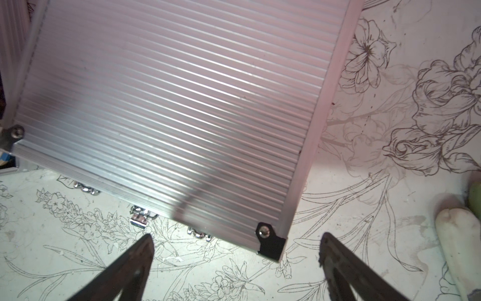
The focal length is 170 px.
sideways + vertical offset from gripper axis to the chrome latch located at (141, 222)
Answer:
You'd move 0.105 m left and 0.061 m down.
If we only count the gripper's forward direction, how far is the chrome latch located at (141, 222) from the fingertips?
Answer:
Still 0.067 m.
